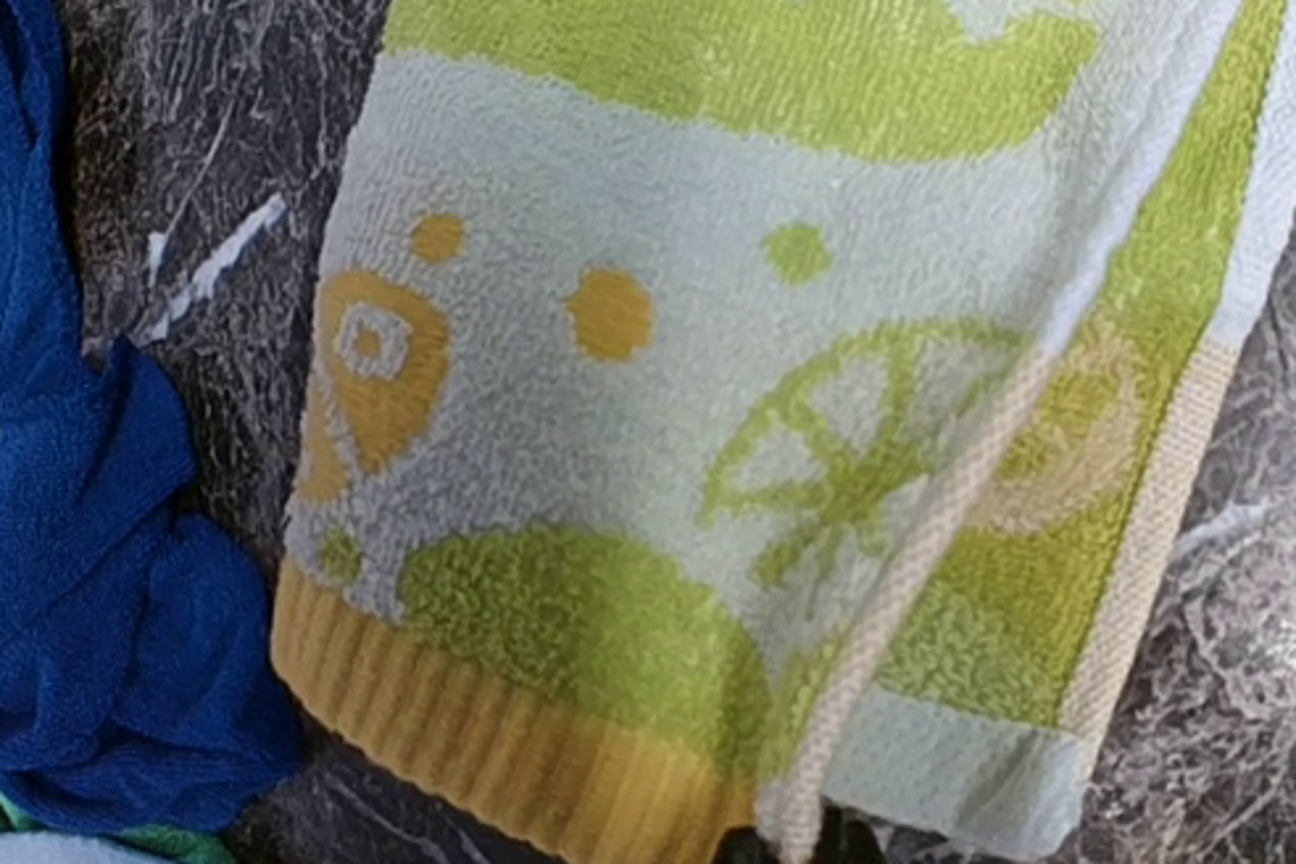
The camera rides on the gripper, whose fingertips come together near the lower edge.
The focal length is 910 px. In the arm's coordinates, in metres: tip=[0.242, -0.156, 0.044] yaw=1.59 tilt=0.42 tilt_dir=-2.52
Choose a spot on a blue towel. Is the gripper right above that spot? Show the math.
Blue towel: at (125, 704)
Where the gripper would land: (836, 777)
Error right in the picture ≈ -0.149 m
Error up in the picture ≈ -0.015 m (measured parallel to the ground, though from here the point appears above the landing spot)
Picture right, in the arm's axes = (cos(yaw), sin(yaw)) = (cos(1.59), sin(1.59)) = (-0.019, 1.000)
Picture up, in the arm's axes = (-sin(yaw), cos(yaw)) = (-1.000, -0.019)
Move = error right * picture right + error up * picture up = -0.149 * (-0.019, 1.000) + (-0.015) * (-1.000, -0.019) = (0.018, -0.149) m
New position = tip + move = (0.242, -0.156) + (0.018, -0.149) = (0.260, -0.305) m
Length of the move = sqrt(0.018^2 + (-0.149)^2) = 0.150 m
Lined up (within 0.02 m)? 0.150 >= 0.02, so no
